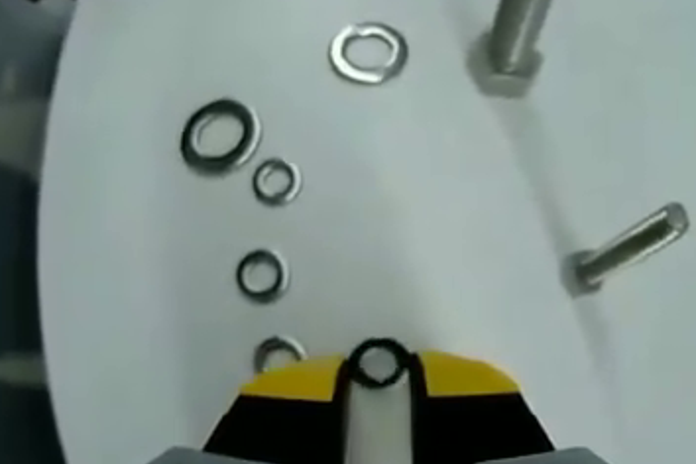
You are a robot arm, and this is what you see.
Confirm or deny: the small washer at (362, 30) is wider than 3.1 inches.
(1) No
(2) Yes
(1)
